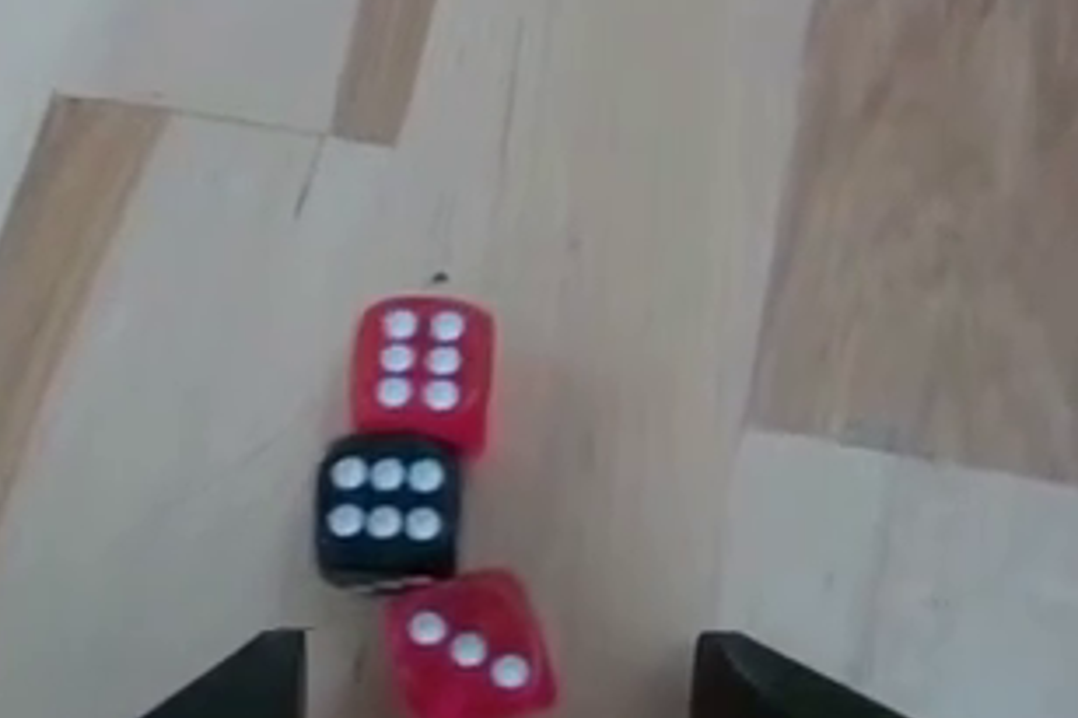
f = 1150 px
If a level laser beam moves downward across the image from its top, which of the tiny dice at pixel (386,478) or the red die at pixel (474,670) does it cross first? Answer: the tiny dice
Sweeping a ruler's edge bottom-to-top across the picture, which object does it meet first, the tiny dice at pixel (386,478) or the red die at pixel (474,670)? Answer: the red die
